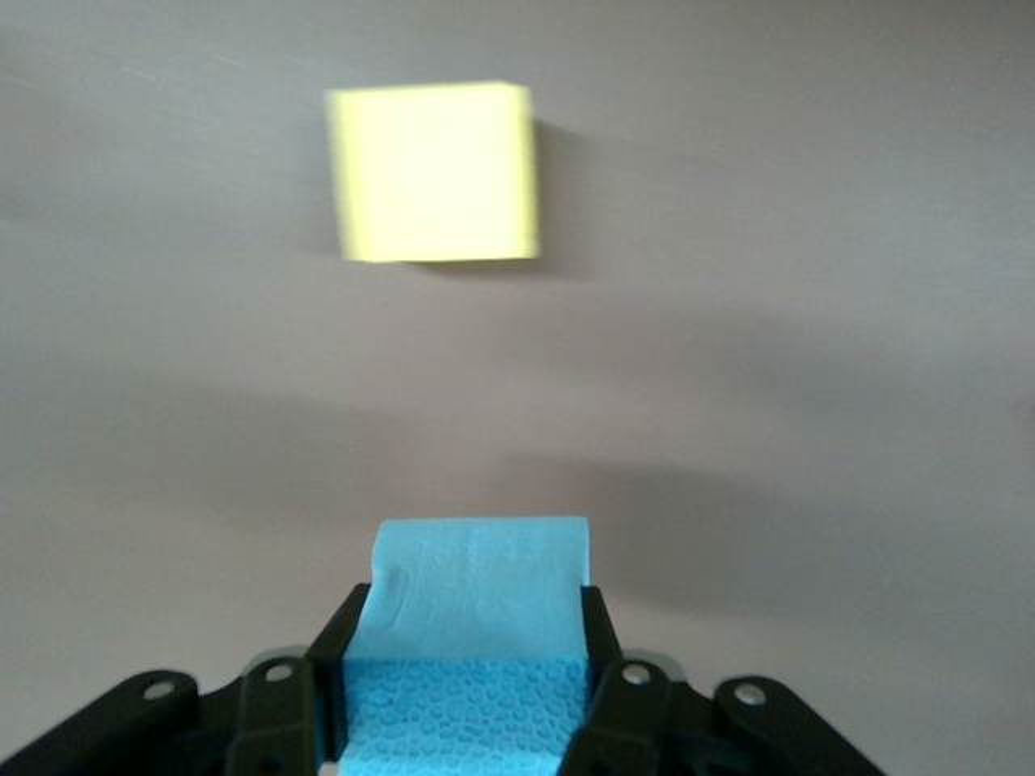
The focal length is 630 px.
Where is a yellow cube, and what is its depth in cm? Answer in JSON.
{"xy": [432, 162], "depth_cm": 22.4}
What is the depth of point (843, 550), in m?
0.320
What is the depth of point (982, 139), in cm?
26.9
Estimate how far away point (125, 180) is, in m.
0.295
